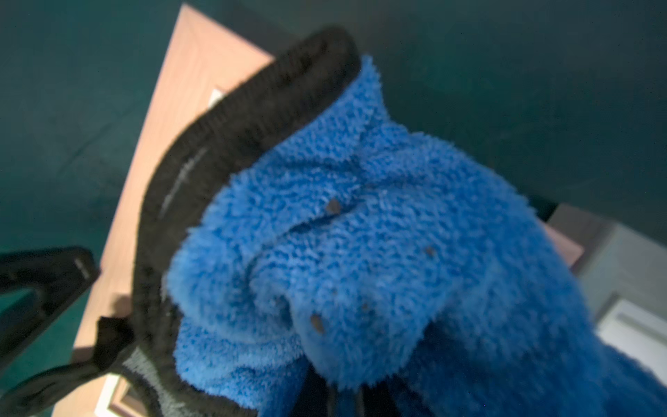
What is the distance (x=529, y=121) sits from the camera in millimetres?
85

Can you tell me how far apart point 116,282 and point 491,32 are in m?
0.181

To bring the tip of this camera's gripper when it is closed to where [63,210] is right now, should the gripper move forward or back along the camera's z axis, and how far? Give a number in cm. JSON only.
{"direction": "forward", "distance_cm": 2.1}

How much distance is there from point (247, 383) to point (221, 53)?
110mm

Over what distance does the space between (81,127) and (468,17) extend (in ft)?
0.545

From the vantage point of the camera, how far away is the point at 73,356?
0.121 m

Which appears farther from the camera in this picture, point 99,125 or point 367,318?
point 99,125

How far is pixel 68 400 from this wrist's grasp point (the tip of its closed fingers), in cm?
15.4

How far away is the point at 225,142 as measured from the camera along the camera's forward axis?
0.064 metres

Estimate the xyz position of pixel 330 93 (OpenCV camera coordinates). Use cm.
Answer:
(0.0, -2.8, 6.5)

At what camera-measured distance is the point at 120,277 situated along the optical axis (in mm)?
107

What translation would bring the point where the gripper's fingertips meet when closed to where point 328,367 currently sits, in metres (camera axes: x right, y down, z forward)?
(-0.002, -0.009, -0.032)

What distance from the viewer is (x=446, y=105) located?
3.42 inches

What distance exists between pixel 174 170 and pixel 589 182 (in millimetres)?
142

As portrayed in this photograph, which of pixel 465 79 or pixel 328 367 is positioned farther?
pixel 465 79

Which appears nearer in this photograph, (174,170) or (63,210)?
(174,170)

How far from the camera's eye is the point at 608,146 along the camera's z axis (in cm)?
8.3

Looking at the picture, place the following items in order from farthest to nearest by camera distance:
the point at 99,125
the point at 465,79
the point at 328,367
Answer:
the point at 99,125
the point at 465,79
the point at 328,367

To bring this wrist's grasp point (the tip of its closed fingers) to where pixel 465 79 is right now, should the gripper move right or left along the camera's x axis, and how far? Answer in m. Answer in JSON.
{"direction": "right", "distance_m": 0.048}

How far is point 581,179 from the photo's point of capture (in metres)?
0.086

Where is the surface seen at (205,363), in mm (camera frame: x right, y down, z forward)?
(-45, 53, 83)

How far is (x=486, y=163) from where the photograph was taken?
0.089 metres

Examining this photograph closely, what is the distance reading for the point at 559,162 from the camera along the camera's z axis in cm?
8.6

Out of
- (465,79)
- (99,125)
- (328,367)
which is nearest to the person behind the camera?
(328,367)

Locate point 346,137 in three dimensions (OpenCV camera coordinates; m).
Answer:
(0.004, -0.017, 0.069)

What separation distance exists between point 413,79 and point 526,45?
1.52 inches
